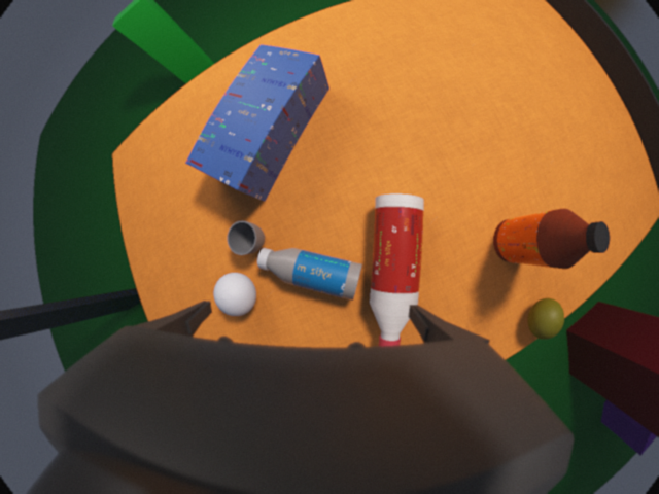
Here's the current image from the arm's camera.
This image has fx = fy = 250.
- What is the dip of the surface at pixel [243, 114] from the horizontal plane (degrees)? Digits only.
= 0
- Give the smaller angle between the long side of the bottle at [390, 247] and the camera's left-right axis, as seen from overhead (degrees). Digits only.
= 87
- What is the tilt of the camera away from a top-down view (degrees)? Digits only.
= 9
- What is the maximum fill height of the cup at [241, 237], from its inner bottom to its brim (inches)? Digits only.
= 1.8
